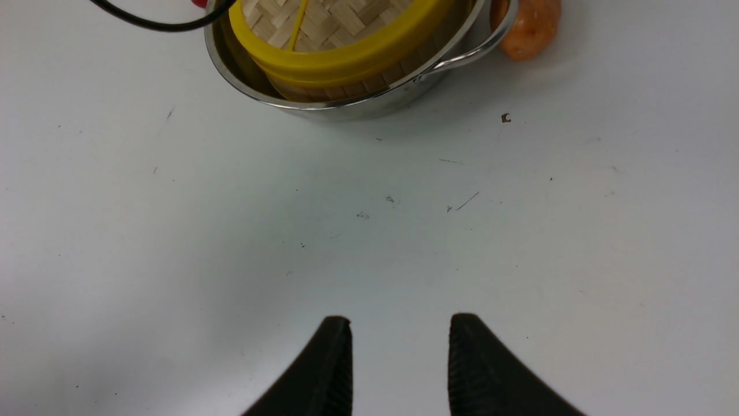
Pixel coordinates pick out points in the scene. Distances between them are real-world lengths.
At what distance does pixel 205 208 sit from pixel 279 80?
0.496ft

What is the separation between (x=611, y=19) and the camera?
47.1cm

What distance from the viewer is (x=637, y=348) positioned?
1.207ft

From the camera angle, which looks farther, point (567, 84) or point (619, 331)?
point (567, 84)

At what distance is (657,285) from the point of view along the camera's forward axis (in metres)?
0.380

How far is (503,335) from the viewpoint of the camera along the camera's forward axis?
39.6 centimetres

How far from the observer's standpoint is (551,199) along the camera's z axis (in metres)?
0.425

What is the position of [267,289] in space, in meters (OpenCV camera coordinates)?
(-0.101, 0.064, 0.467)

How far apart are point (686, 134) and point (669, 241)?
9.1 cm

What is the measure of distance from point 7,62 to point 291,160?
18.93 inches

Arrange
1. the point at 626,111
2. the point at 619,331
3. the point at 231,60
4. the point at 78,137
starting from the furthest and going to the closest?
the point at 78,137 > the point at 231,60 > the point at 626,111 > the point at 619,331

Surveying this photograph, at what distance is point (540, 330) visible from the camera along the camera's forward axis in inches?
15.36

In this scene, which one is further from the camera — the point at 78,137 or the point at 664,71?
the point at 78,137

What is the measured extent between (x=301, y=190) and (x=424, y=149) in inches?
4.79

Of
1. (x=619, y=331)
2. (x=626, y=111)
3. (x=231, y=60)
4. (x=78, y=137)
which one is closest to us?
(x=619, y=331)

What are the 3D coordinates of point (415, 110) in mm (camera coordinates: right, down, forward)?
(33, -101, 493)

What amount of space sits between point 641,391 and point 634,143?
191 mm

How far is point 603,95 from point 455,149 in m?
0.131

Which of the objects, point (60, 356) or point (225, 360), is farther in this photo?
point (60, 356)

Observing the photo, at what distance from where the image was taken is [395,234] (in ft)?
1.482

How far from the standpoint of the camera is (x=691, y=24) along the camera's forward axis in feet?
1.470

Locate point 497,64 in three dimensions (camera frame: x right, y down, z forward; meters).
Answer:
(0.108, -0.142, 0.487)

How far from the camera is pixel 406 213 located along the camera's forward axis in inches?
17.97
